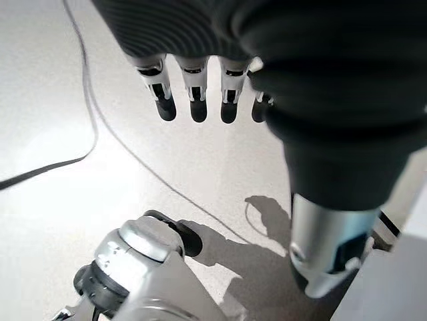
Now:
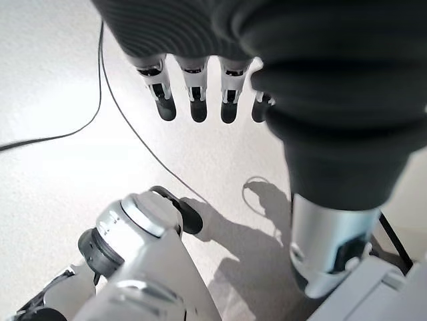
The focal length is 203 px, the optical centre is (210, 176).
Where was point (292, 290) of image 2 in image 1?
[303, 300]
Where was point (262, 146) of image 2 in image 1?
[250, 158]
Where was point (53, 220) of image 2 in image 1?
[45, 261]
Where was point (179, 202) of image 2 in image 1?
[176, 224]
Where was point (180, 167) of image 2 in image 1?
[173, 188]
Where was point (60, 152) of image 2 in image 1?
[49, 189]
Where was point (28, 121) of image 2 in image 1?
[14, 162]
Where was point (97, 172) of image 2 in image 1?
[89, 204]
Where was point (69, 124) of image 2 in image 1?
[56, 160]
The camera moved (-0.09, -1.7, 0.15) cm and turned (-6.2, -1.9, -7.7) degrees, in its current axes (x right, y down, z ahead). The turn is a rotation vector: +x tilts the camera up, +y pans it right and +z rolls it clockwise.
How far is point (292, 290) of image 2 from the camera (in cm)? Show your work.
Same point in image 1: (303, 300)
Lens distortion: small
Without the rotation = (303, 300) rotated by (6.2, 1.9, 7.7) degrees = (290, 284)
Disparity in y = 284 − 290 = -6 px, too small to triangulate
Depth ≈ 67.4 cm
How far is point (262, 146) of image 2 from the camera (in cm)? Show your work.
Same point in image 1: (250, 158)
Lens distortion: small
Without the rotation = (250, 158) rotated by (6.2, 1.9, 7.7) degrees = (261, 142)
Disparity in y = 142 − 146 = -4 px, too small to triangulate
Depth ≈ 69.1 cm
